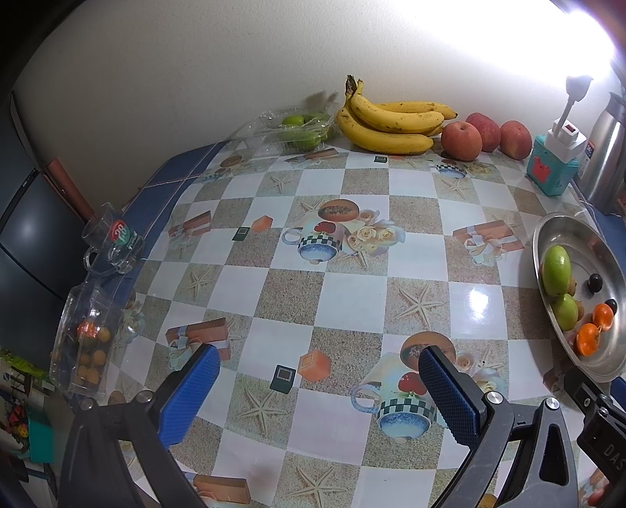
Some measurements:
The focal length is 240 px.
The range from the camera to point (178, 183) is 45.8cm.
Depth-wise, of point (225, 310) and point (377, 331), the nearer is point (377, 331).
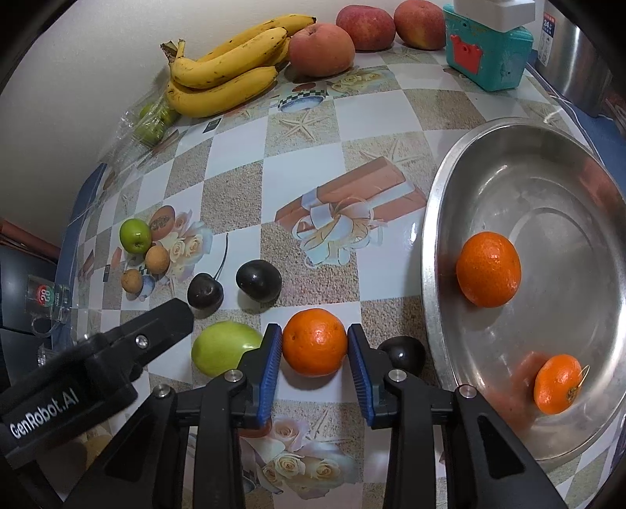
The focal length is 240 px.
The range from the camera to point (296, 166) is 17.5cm.
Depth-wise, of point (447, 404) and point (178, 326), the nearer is point (447, 404).
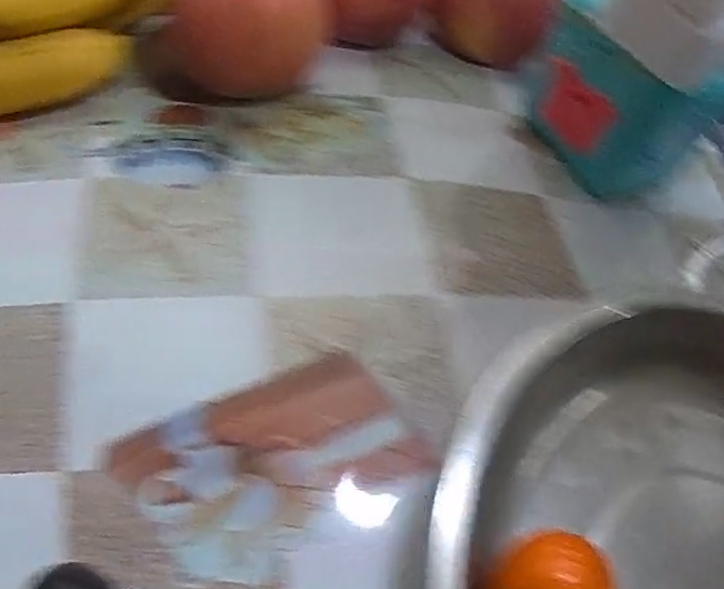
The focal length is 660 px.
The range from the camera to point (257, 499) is 19.0cm.
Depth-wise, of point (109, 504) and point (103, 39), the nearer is point (109, 504).
